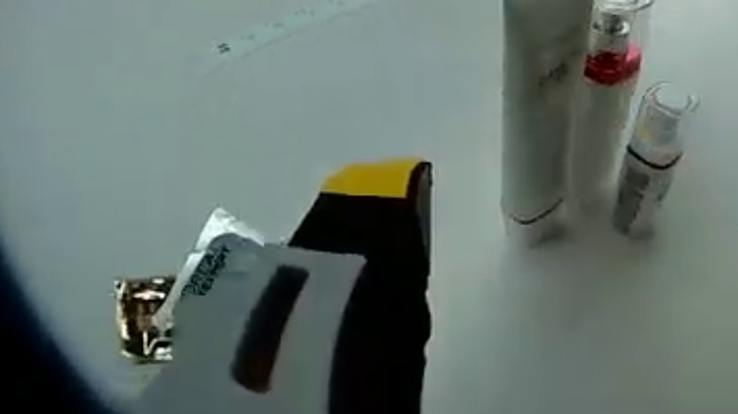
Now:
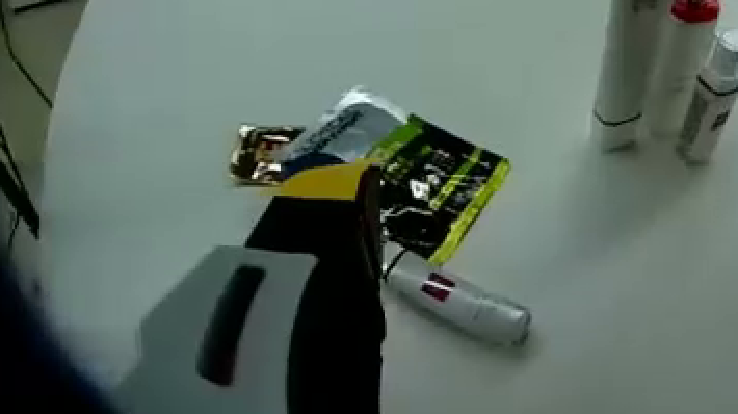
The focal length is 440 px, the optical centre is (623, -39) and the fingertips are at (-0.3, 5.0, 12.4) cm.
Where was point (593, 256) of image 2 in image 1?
[542, 374]
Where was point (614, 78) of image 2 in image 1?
[523, 171]
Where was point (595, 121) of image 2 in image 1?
[509, 220]
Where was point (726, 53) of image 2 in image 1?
[662, 118]
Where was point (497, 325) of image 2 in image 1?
out of view
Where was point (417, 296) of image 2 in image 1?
out of view
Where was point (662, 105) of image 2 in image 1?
[587, 176]
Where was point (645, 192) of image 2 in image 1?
[585, 285]
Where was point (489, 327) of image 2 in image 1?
out of view
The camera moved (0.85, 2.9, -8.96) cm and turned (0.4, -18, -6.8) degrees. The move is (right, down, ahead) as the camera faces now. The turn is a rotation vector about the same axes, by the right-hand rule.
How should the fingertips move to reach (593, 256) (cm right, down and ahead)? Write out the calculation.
Same point in image 1: (542, 374)
Lens distortion: too large to triangulate
Depth ≈ 24.8 cm
Right of the camera ≈ -2.0 cm
Down from the camera ≈ 19.9 cm
From the fingertips = (right, down, depth) - fingertips = (-2.0, 19.9, 24.8) - (-0.3, 5.0, 12.4) = (-1.7, 14.9, 12.4) cm
If I closed now, would that point be between the fingertips? no
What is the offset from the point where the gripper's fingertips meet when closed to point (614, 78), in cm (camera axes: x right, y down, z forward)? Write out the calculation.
Same point in image 1: (523, 171)
Lens distortion: too large to triangulate
Depth ≈ 31.9 cm
Right of the camera ≈ -0.7 cm
Down from the camera ≈ 8.7 cm
From the fingertips = (right, down, depth) - fingertips = (-0.7, 8.7, 31.9) - (-0.3, 5.0, 12.4) = (-0.4, 3.7, 19.5) cm
If I closed now, would that point be between the fingertips? no
